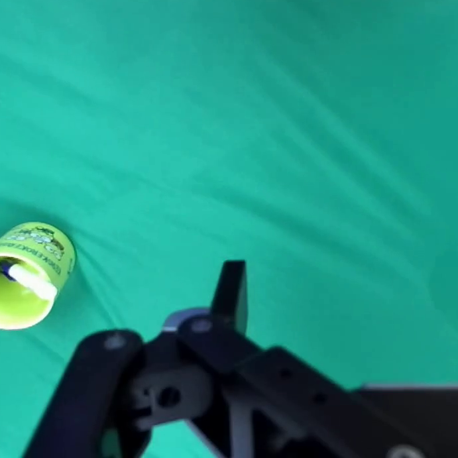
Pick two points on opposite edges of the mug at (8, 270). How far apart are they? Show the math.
True size ≈ 9.7 cm
Edges: (1, 237), (22, 328)
Size in the image = √((22 − 1)² + (328 − 237)²) = 93 px
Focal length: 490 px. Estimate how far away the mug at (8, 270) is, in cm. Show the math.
Depth = focal length × true size / size in the image = 490 × 9.7 / 93 = 51.1 cm
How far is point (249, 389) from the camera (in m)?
0.089
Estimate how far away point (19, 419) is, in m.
0.645
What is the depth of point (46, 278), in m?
0.495
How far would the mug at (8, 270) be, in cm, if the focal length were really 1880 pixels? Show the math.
Depth = focal length × true size / size in the image = 1880 × 9.7 / 93 = 196.1 cm
